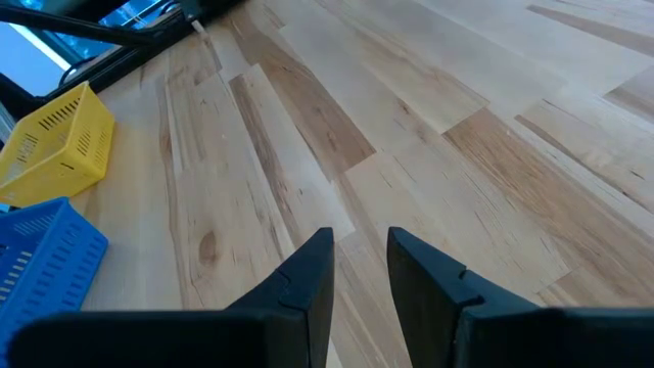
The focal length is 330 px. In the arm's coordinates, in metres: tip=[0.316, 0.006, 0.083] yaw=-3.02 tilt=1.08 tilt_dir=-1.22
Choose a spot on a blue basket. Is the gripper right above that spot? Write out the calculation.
Blue basket: pixel (53, 245)
Spot straight below the gripper: (422, 322)
Offset right in the picture: about -0.267 m
Offset up in the picture: about 0.071 m
Picture right, in the arm's axes = (cos(yaw), sin(yaw)) = (cos(-3.02), sin(-3.02)) = (-0.993, -0.121)
Picture up, in the arm's axes = (-sin(yaw), cos(yaw)) = (0.121, -0.993)
Move = offset right * picture right + offset up * picture up = -0.267 * (-0.993, -0.121) + 0.071 * (0.121, -0.993) = (0.274, -0.038) m
Target = tip + move = (0.316, 0.006) + (0.274, -0.038) = (0.590, -0.032) m
Distance to move = sqrt(0.274^2 + (-0.038)^2) = 0.277 m
Lined up (within 0.02 m)? 0.277 >= 0.02, so no
